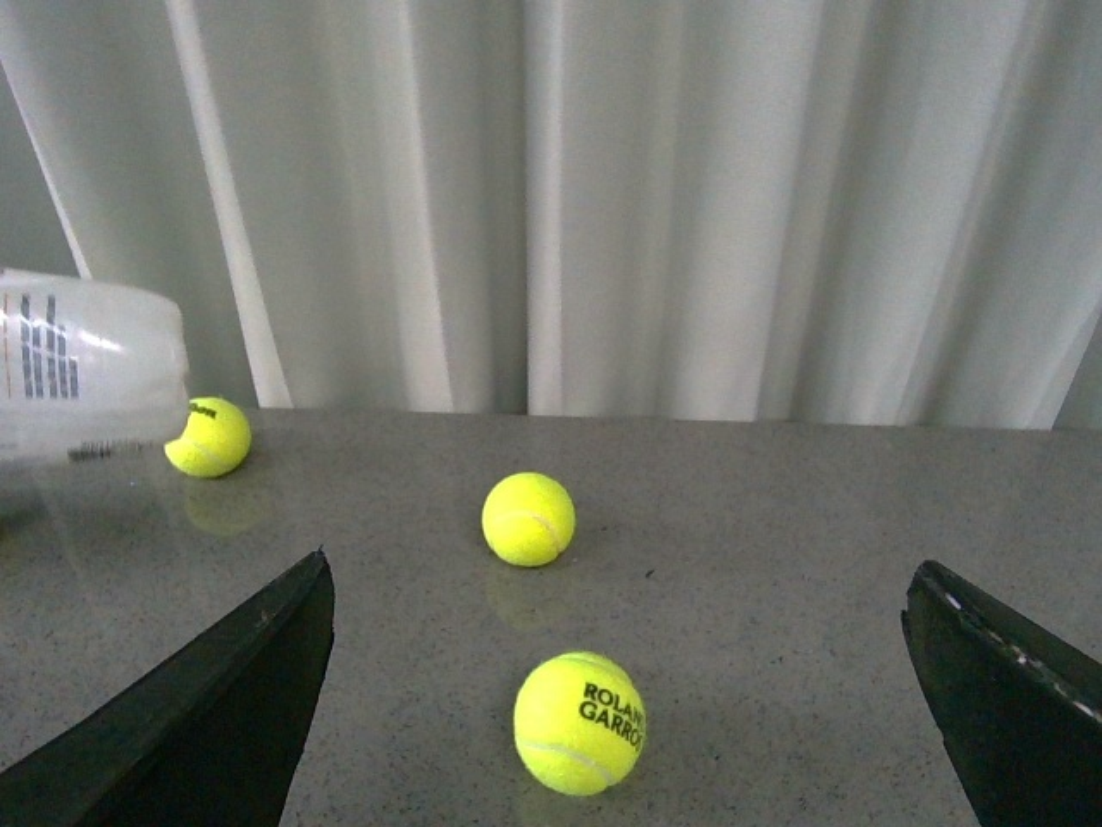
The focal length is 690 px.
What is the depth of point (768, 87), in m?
0.533
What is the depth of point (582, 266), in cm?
62.3
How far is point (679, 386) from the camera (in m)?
0.708
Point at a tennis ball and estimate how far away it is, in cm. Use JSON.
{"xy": [579, 719], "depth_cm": 32.5}
